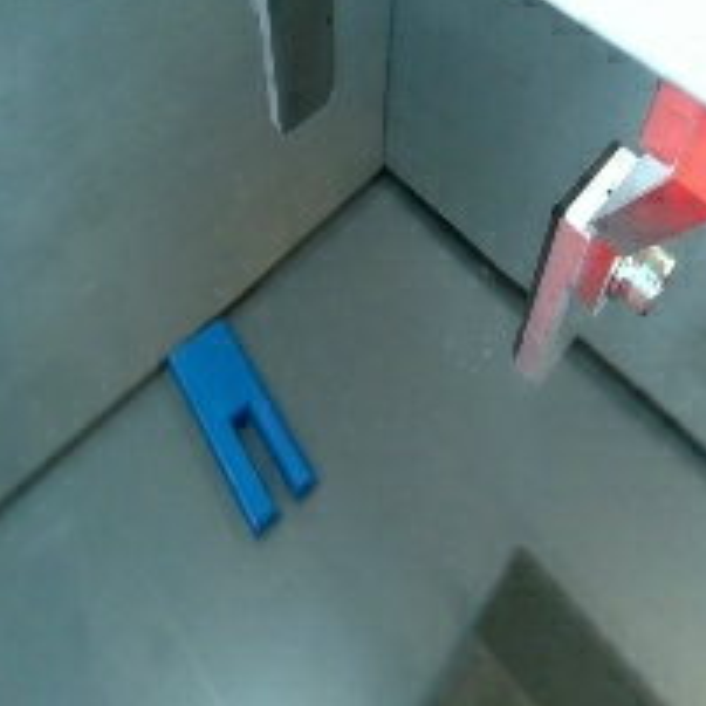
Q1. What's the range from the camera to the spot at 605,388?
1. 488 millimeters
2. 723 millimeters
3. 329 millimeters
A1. 3

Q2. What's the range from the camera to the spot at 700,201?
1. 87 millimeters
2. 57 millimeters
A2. 1

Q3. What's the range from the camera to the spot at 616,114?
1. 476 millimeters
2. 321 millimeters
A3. 2

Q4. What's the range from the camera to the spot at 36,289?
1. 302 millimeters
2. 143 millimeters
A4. 1

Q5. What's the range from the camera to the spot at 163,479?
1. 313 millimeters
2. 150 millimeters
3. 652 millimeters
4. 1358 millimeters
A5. 1

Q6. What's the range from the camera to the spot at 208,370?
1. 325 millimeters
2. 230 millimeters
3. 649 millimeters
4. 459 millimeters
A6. 1

